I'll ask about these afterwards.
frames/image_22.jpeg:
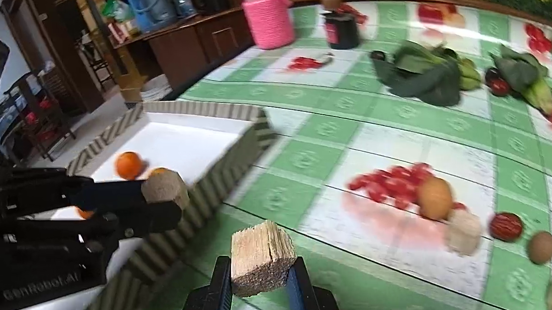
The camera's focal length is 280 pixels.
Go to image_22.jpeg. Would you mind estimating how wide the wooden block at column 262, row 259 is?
Around 1.0 inches
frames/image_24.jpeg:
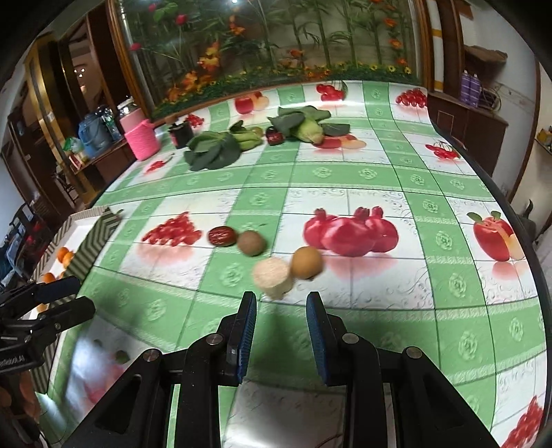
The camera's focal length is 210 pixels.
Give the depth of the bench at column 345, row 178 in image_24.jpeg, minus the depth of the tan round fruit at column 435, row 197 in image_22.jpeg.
3.2 inches
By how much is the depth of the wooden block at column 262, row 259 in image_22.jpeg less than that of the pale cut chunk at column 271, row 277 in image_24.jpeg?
1.7 inches
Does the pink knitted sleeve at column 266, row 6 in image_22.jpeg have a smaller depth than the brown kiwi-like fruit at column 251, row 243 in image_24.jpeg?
Nope
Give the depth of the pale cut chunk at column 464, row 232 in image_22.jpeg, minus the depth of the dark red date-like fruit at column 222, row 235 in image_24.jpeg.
-2.3 inches
